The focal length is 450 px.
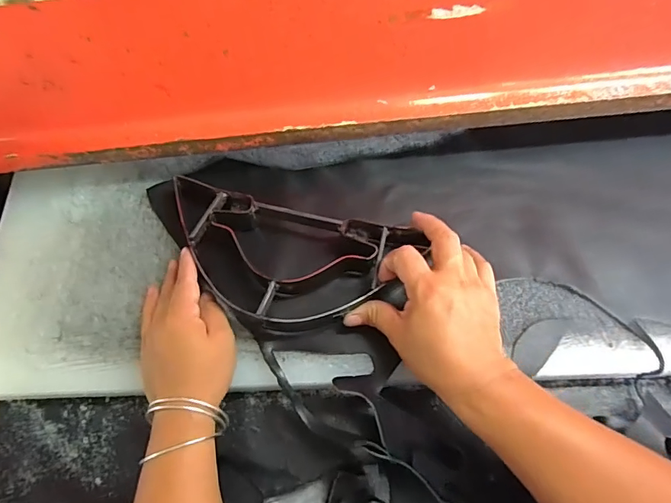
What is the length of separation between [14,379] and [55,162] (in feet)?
0.706

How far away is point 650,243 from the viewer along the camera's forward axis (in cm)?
43.7

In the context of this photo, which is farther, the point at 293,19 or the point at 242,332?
the point at 242,332

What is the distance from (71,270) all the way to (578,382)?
1.644ft

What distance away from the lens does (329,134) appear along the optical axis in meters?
0.434

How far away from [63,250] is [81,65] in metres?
0.190

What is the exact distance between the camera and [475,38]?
38.0 centimetres

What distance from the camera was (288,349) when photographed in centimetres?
40.9

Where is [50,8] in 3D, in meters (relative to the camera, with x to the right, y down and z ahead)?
(-0.208, -0.178, 0.314)

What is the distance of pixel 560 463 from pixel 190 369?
263 mm

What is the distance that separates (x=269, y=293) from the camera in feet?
1.286

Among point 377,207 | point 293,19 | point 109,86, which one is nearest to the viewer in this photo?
point 293,19

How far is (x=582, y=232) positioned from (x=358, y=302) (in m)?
0.227

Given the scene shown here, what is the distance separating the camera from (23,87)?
1.254 feet

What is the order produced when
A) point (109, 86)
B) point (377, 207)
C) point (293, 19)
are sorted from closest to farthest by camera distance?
point (293, 19) < point (109, 86) < point (377, 207)

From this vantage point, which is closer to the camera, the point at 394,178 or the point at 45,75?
the point at 45,75

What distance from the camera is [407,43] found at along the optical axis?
0.376 meters

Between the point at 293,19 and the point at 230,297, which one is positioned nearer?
the point at 293,19

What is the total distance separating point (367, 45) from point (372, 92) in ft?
0.167

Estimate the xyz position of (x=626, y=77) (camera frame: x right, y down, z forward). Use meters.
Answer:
(0.261, -0.158, 0.434)

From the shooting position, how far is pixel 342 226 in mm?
423

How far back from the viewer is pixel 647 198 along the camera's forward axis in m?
0.459

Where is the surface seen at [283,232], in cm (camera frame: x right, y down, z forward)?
(-5.3, -2.0, 45.3)
